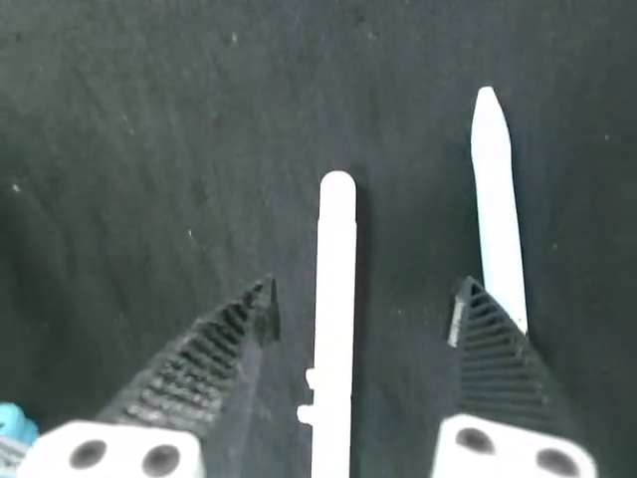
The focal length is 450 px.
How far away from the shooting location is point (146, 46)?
0.517 feet

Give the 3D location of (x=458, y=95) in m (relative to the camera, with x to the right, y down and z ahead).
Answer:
(0.047, -0.045, 0.146)

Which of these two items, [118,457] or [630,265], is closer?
[118,457]

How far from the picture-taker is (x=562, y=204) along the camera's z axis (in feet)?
0.469

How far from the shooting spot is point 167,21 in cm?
15.6

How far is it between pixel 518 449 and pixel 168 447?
0.057 m

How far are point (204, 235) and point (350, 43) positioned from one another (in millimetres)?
81

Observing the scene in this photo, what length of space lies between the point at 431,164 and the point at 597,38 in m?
0.063

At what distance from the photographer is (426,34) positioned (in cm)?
14.6

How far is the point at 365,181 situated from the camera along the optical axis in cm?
15.0

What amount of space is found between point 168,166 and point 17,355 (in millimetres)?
90

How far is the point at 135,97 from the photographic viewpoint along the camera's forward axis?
0.521 feet

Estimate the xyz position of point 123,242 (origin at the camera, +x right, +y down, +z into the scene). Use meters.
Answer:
(-0.067, 0.003, 0.161)

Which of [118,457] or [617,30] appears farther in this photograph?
[617,30]

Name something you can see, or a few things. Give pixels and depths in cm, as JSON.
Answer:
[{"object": "white pen", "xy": [336, 228], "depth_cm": 14.7}]

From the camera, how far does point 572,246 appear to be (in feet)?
0.469

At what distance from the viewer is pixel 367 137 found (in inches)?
5.89
